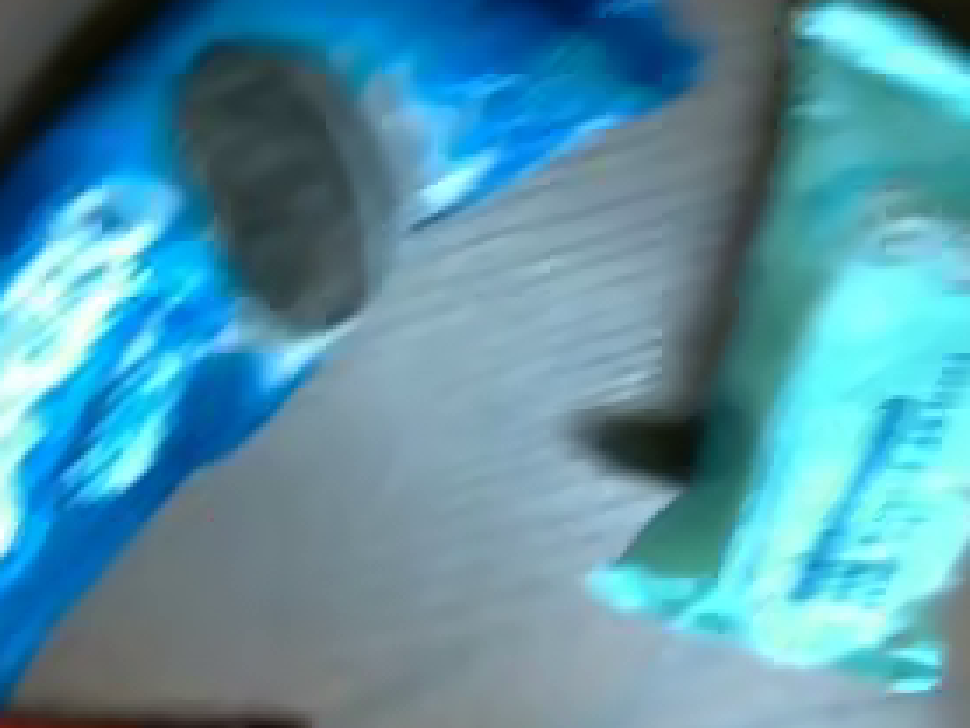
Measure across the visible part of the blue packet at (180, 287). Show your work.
True size ~ 5.5 cm
Edge pixels: (42, 134), (283, 402)
Apparent size = sqrt((283 - 42)**2 + (402 - 134)**2) = 360 px
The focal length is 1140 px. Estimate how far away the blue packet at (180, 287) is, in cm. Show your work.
Distance from the camera = focal length * true size / apparent size = 1140 * 5.5 / 360 = 17.4 cm
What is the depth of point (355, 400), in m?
0.221
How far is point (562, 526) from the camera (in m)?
0.246
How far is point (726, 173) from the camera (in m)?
0.203
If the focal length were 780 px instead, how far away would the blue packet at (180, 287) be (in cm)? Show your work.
Distance from the camera = focal length * true size / apparent size = 780 * 5.5 / 360 = 11.9 cm
